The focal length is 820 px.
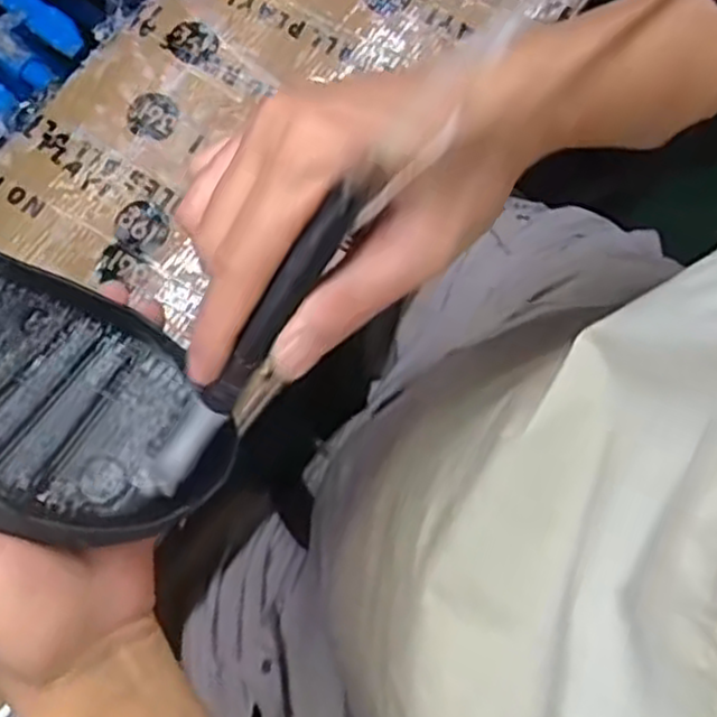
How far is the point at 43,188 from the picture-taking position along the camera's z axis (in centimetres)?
49.3

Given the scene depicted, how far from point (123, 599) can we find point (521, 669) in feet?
0.491

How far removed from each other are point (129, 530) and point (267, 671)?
0.989ft

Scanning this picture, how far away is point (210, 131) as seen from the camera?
509mm

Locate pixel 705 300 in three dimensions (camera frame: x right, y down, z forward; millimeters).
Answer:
(117, -23, 302)

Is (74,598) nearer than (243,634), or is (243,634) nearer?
(74,598)

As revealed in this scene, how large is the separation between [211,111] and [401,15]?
148 millimetres

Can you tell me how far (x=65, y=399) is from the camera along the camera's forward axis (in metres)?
0.332

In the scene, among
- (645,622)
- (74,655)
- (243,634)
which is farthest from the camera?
(243,634)

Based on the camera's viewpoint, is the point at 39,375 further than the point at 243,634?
No

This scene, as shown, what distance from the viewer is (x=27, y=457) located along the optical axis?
32.0 cm

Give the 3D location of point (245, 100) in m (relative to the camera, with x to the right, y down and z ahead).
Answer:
(-0.075, -0.171, 0.515)

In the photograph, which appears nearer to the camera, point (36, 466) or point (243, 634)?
point (36, 466)

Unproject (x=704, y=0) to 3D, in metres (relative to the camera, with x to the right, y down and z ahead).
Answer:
(0.132, -0.139, 0.315)

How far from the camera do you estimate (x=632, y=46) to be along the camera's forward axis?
0.978 ft

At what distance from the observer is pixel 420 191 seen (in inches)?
10.31

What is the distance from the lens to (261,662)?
1.908 ft

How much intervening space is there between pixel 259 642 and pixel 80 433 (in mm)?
301

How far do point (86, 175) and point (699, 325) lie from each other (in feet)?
1.200

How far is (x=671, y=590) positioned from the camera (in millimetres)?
241

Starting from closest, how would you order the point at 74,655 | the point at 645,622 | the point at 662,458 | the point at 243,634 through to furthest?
the point at 645,622 → the point at 662,458 → the point at 74,655 → the point at 243,634

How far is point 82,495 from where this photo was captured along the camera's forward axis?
0.321 meters

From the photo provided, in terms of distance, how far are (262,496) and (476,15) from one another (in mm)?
391
